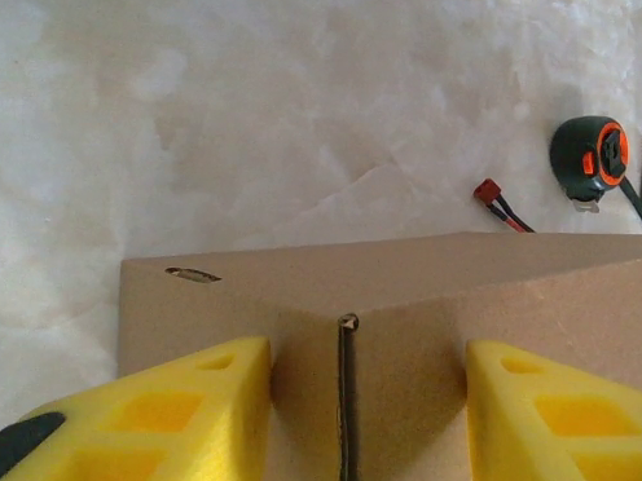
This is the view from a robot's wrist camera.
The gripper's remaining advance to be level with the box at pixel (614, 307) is 3 centimetres.
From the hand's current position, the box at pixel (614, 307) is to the right.
